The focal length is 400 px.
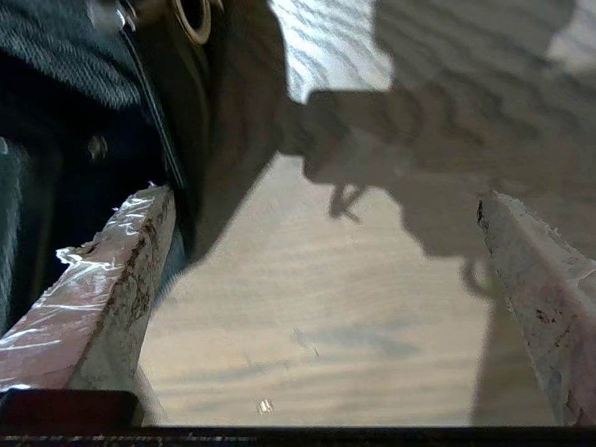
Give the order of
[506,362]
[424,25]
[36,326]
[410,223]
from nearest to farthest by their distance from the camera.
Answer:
[36,326]
[424,25]
[410,223]
[506,362]

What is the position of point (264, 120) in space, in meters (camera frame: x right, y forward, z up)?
(-0.020, 0.236, 0.060)

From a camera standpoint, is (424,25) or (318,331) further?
(318,331)

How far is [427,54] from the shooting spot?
21.2cm

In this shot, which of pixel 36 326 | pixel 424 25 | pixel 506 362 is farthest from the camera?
pixel 506 362

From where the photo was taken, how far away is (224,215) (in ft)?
0.888

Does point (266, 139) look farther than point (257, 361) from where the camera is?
No

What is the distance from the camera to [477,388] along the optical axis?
34.2 cm

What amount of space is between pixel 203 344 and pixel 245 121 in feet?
0.644

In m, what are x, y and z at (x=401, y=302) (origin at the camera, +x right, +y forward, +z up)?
(0.077, 0.297, -0.059)

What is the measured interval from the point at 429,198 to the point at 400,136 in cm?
4.6

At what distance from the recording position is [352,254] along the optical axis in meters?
0.279

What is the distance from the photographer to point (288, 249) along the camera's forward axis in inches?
11.06

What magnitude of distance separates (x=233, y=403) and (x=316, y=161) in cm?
25.6

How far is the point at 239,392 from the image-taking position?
36.8 centimetres

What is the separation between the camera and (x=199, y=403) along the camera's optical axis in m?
0.382

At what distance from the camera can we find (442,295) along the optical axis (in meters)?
0.291

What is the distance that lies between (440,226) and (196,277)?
0.581ft

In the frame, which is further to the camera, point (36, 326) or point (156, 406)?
point (156, 406)

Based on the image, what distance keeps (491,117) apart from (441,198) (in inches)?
2.17

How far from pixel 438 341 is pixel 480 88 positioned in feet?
0.631

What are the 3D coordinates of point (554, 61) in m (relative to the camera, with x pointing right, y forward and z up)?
(0.134, 0.209, 0.085)

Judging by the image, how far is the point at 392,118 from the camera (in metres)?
0.230
